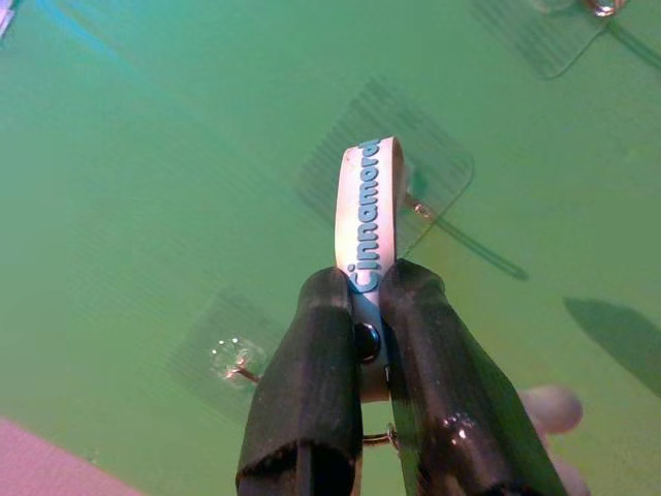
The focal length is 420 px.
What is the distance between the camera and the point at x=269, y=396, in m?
About 0.065 meters.
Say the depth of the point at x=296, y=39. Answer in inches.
I'd say 6.0 inches.
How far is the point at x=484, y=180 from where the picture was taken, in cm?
It's about 16.5 centimeters away.
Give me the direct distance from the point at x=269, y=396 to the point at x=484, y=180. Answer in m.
Straight line: 0.131 meters.
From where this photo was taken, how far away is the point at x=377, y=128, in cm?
16.1 centimeters.
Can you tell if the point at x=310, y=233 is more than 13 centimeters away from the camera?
Yes
